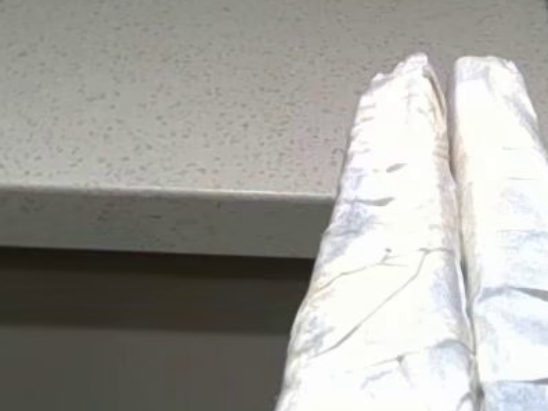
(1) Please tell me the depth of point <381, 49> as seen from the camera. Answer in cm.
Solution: 47.7 centimeters.
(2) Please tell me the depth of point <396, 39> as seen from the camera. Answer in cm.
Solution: 48.4 centimeters.
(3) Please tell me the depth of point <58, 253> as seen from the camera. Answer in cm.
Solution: 44.7 centimeters.
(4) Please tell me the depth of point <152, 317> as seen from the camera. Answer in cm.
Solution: 46.9 centimeters.
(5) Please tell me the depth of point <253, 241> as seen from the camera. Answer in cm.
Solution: 41.1 centimeters.
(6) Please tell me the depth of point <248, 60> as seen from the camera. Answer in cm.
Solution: 47.2 centimeters.
